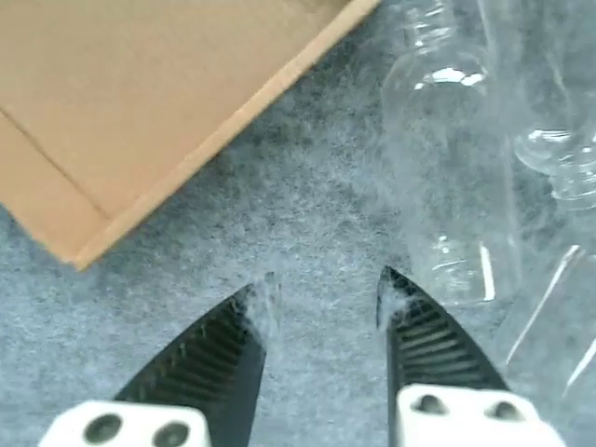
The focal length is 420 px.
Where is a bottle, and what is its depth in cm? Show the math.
Pixel: (445, 146)
Endpoints: (387, 160), (507, 141)
Apparent size = sqrt((507 - 387)**2 + (160 - 141)**2) = 121 px
Actual size ~ 5.0 cm
Depth = focal length * actual size / apparent size = 420 * 5.0 / 121 = 17.4 cm
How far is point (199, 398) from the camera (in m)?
0.087
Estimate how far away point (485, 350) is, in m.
0.205
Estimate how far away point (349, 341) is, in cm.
20.3
